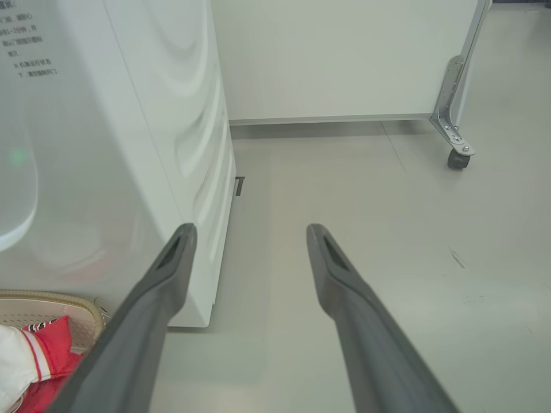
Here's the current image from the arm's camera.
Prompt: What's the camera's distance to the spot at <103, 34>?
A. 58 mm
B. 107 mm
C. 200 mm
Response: C.

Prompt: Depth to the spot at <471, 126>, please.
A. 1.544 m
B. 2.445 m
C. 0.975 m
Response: C.

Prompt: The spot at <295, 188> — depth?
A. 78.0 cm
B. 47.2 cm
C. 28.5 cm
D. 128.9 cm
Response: A.

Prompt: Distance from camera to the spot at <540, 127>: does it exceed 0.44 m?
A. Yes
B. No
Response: A.

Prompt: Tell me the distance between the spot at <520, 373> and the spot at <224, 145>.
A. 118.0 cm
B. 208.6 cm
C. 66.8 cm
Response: C.

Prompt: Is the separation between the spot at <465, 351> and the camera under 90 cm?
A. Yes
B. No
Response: A.

